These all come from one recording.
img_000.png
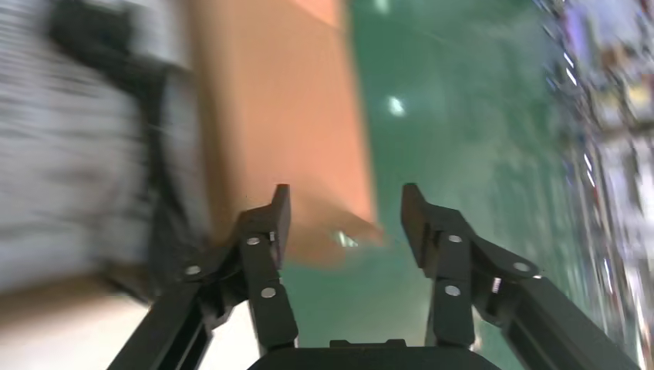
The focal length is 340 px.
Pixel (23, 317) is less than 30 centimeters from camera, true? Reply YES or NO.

YES.

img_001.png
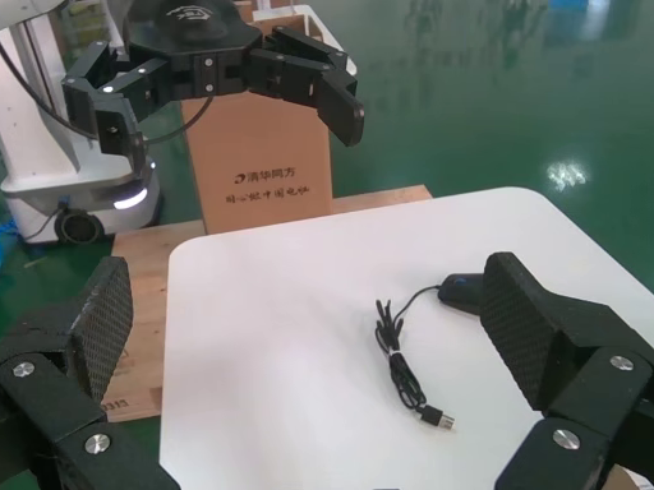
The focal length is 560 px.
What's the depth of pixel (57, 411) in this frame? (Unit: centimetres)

~8.4 centimeters.

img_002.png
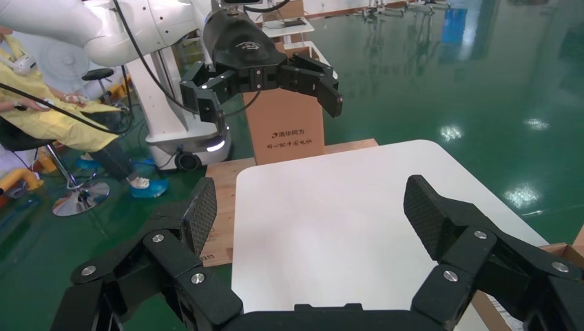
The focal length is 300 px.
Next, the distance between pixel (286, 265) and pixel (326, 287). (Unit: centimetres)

~7.9 centimeters.

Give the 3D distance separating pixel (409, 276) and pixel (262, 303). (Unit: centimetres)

~24.6 centimeters.

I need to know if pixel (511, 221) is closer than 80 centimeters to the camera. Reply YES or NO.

YES.

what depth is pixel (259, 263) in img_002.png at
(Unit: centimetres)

~52.8 centimeters.

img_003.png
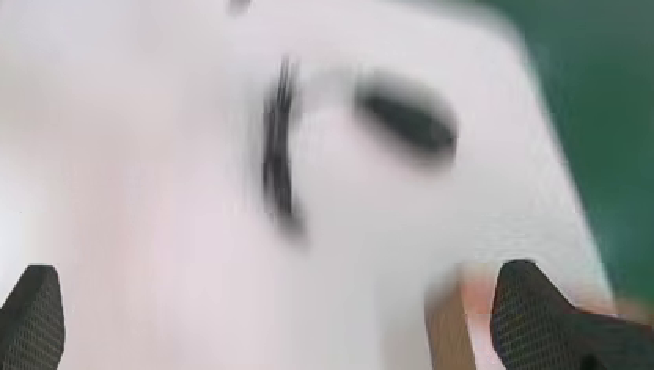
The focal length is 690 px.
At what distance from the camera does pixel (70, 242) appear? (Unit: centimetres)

~38.0 centimeters.

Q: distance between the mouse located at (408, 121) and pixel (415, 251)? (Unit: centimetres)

~13.5 centimeters.

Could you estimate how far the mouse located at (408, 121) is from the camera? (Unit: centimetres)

~60.2 centimeters.

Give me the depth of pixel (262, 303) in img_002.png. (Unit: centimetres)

~46.5 centimeters.

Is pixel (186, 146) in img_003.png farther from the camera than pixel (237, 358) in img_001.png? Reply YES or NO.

NO.

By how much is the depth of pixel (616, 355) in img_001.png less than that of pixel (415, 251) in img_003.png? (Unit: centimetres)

40.9 centimeters.

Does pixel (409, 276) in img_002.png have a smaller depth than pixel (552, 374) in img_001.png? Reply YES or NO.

NO.

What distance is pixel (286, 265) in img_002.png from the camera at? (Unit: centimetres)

~52.4 centimeters.

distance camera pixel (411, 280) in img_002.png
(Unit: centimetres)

~49.2 centimeters.

